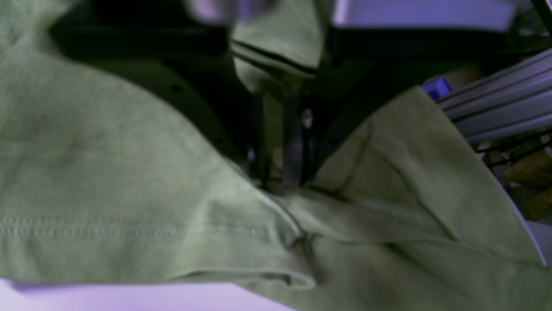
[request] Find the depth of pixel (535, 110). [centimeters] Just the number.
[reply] 26.2
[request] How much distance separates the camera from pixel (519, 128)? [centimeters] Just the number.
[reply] 28.3
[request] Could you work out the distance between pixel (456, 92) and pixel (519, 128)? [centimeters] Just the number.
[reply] 9.0
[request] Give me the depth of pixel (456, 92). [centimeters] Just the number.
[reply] 34.0
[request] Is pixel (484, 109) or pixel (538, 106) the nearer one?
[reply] pixel (538, 106)
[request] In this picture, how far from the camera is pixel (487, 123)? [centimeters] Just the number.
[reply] 30.5
